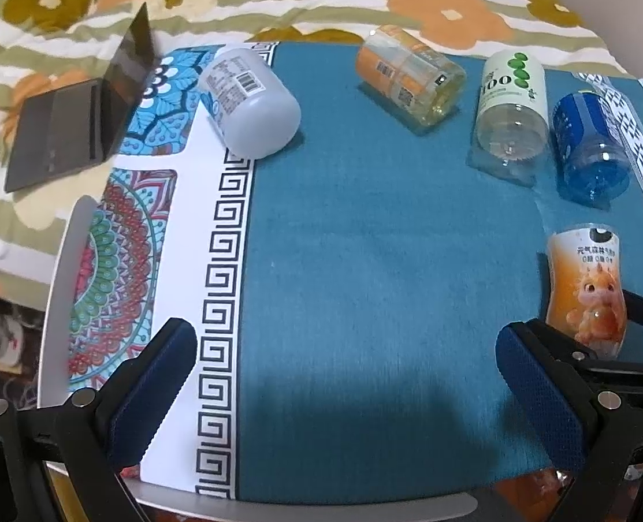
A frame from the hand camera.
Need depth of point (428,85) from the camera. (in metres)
That's 0.23 metres.
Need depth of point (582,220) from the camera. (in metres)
That's 0.25 metres.
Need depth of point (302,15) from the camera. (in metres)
That's 0.62 metres.
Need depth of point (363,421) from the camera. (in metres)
That's 0.20 metres.
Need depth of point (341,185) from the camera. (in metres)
That's 0.26 metres.
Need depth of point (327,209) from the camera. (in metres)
That's 0.25 metres.
